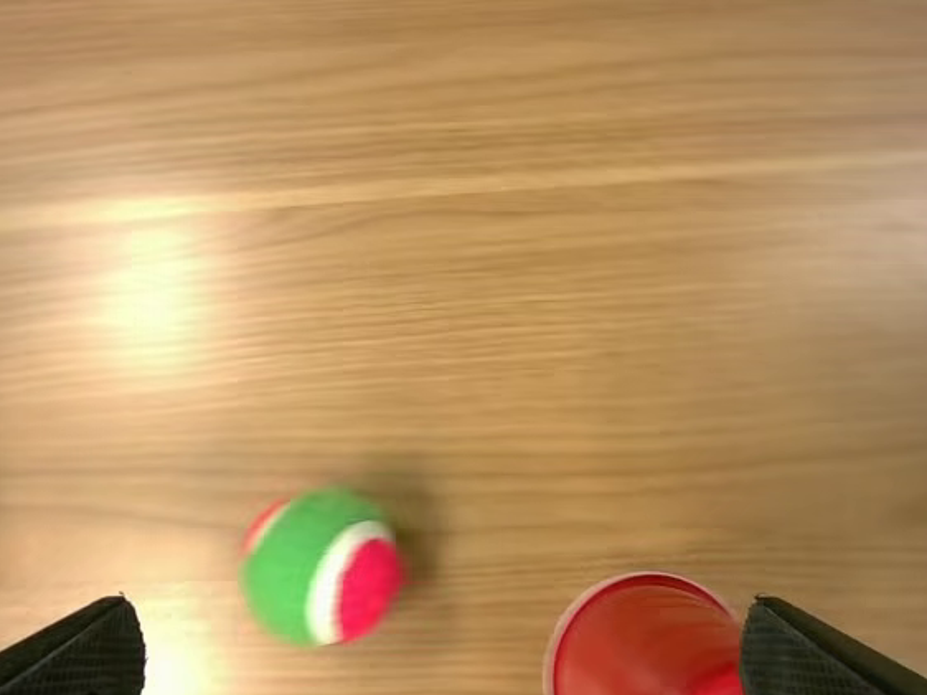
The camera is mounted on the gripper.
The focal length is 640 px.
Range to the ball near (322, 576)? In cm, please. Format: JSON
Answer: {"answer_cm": 24.5}
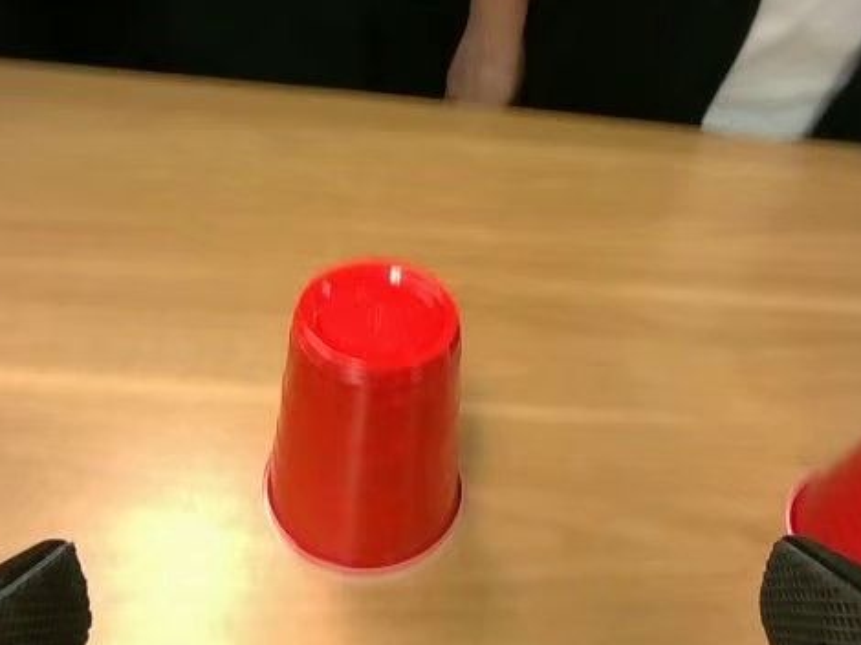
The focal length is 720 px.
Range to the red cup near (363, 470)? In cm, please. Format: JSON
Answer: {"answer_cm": 27.7}
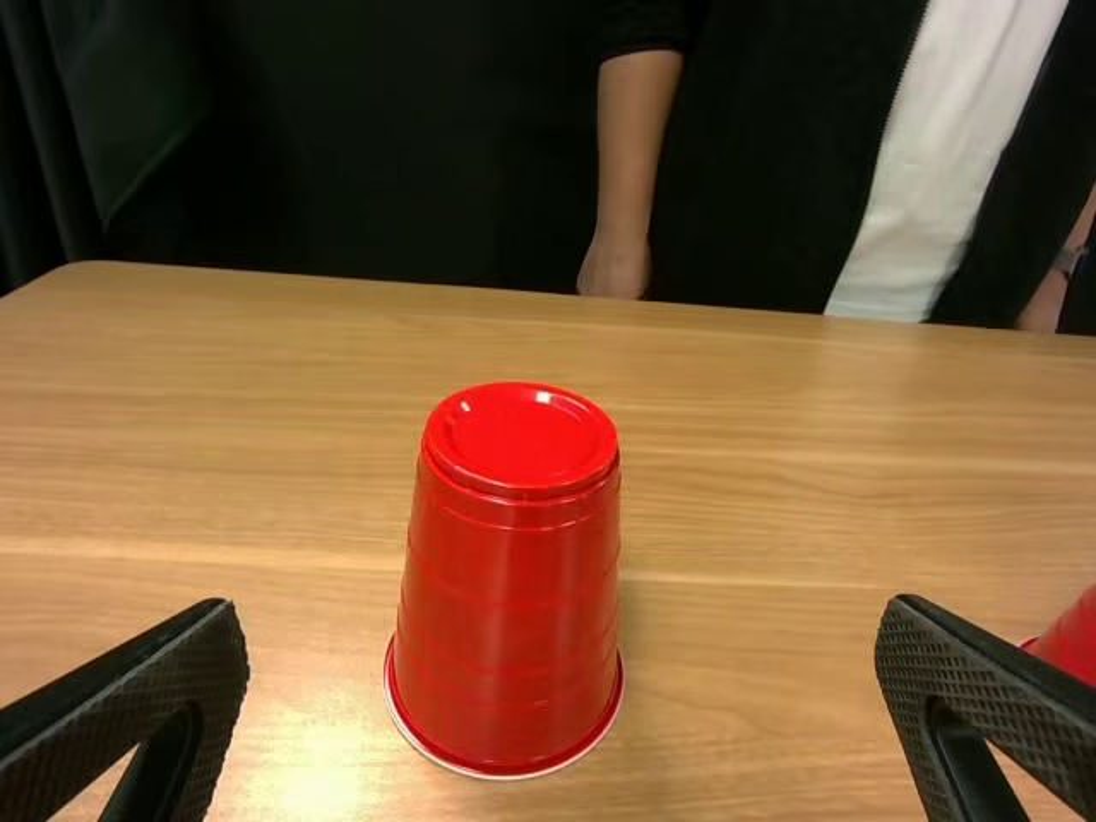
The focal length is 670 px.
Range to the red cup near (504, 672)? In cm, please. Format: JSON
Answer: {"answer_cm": 21.3}
